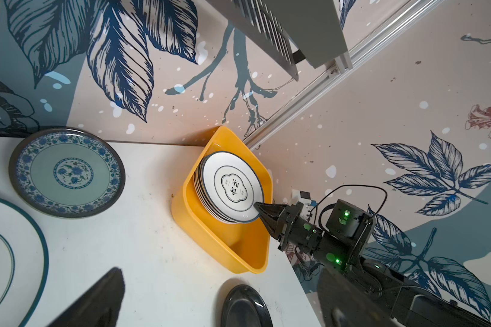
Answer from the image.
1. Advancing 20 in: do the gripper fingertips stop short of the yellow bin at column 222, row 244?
No
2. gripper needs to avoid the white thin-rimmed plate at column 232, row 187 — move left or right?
left
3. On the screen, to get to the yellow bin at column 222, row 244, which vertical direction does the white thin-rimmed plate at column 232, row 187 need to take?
down
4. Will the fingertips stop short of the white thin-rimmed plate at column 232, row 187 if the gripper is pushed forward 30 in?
No
